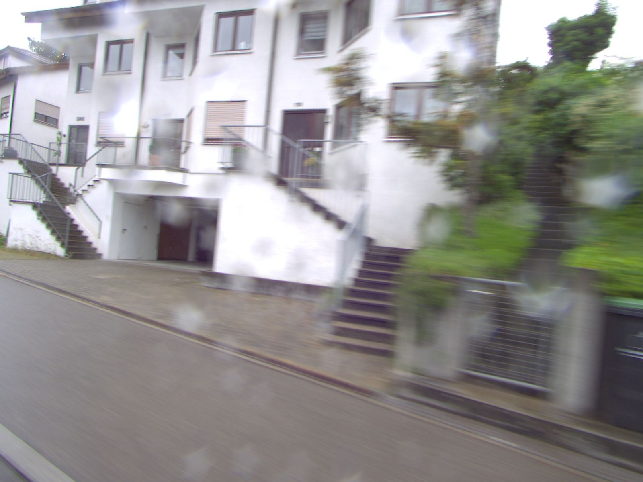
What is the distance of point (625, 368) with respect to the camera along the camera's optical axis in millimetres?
3368

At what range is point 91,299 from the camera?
22.2 feet

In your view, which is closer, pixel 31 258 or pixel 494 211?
pixel 494 211

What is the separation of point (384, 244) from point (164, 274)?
6159 mm

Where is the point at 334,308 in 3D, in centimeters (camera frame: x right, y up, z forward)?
(22, -108, 656)

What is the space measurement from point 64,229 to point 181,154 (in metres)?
4.68

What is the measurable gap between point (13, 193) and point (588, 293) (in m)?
18.9

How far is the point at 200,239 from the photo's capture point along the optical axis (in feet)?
62.8

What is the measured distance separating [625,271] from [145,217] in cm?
1482

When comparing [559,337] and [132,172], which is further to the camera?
[132,172]

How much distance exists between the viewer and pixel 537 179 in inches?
380

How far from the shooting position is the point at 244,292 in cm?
854

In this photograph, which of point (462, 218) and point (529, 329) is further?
point (462, 218)

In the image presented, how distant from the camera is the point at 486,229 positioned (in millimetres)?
6394

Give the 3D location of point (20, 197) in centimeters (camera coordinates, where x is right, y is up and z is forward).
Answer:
(-1179, 166, 1530)

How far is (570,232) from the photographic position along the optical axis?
649 cm

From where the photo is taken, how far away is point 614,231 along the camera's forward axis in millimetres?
5662

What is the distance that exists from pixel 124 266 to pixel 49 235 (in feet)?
10.2

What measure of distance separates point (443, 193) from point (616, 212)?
3477 millimetres

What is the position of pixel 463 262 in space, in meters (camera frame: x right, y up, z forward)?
(1.63, -0.24, 4.60)

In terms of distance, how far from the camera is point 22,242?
1309cm

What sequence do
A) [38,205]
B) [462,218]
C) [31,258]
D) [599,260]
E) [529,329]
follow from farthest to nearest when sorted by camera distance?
[38,205] → [31,258] → [462,218] → [529,329] → [599,260]

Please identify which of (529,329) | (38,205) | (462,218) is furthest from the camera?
(38,205)
